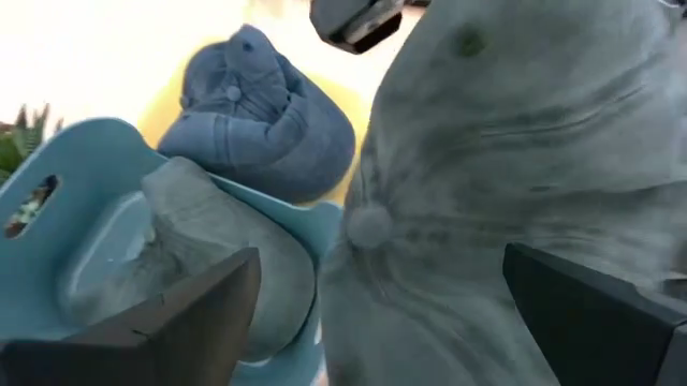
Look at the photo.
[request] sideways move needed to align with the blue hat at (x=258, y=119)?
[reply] Left 103 millimetres.
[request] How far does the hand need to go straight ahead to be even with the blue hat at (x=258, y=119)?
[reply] 272 millimetres.
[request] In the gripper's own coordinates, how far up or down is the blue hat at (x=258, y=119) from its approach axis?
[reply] Up 7 millimetres.
